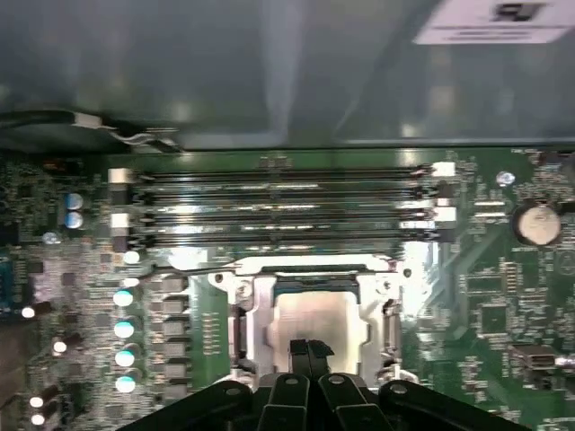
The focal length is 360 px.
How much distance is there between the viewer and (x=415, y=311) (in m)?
0.180

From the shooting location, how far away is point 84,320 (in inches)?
6.90

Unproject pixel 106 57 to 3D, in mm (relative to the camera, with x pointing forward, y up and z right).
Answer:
(88, 41, -45)

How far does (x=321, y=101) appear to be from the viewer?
0.116 metres

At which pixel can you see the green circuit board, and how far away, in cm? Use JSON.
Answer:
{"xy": [486, 295], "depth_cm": 18.1}

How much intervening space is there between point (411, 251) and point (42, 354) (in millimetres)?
191

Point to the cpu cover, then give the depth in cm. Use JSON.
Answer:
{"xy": [306, 266], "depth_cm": 17.6}

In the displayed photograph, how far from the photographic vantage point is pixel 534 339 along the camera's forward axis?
182 mm

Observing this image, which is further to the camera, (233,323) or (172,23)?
(233,323)

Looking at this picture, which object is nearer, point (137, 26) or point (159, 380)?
point (137, 26)

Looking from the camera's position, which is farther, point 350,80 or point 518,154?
point 518,154

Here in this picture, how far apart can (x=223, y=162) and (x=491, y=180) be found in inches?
5.37

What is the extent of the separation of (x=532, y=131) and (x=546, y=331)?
0.103 metres

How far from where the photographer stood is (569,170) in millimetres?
182

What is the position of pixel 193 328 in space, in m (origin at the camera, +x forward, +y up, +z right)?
(0.177, -0.054, -0.046)

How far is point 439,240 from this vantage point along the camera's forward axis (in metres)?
0.166

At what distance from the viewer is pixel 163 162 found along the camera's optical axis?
6.91 inches

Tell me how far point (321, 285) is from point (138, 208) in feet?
0.307

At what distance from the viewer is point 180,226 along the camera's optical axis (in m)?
0.175
